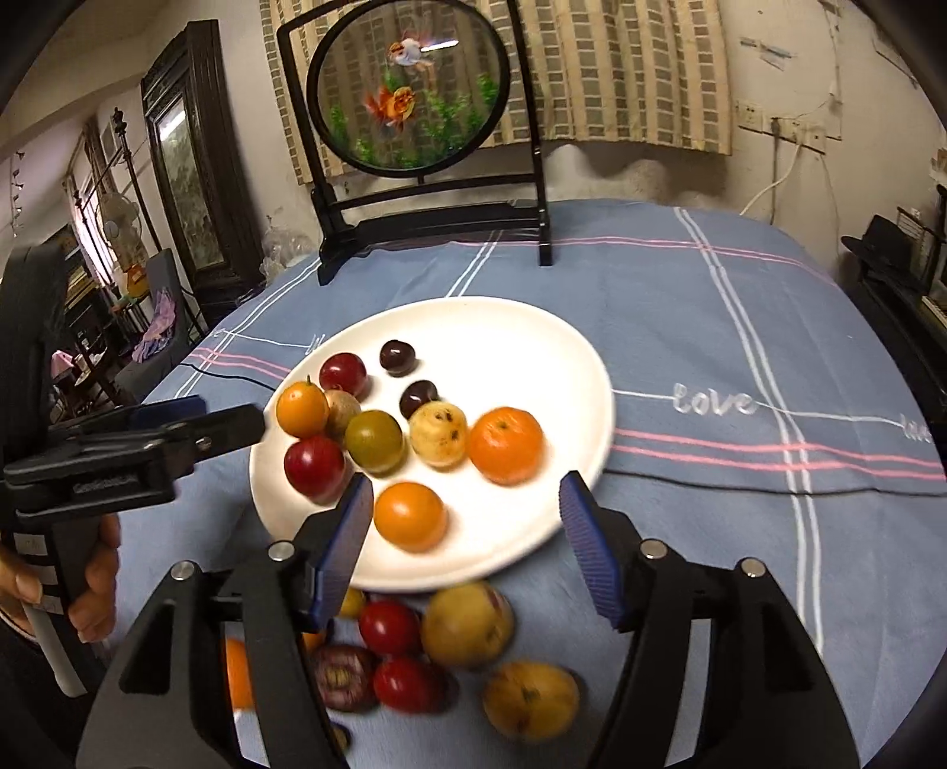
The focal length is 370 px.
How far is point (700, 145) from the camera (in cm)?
64.6
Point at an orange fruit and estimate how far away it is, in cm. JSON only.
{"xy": [302, 409], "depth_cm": 20.8}
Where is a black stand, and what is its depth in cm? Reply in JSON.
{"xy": [427, 225], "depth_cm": 50.9}
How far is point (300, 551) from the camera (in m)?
0.073
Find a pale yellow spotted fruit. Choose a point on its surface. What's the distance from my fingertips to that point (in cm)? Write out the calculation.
Where the fingertips would meet: at (471, 486), depth ≈ 12.9 cm
Pale yellow spotted fruit: at (440, 435), depth ≈ 21.0 cm
Ahead = object depth - fingertip depth = 21.0 - 12.9 = 8.1 cm
Right of the fingertips ≈ -1.8 cm
Down from the fingertips ≈ -0.8 cm
Total distance = √(ahead² + right² + down²) = √(8.1² + (-1.8)² + (-0.8)²) = 8.3 cm
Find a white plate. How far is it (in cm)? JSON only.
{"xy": [521, 332], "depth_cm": 29.3}
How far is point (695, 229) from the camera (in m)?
0.421
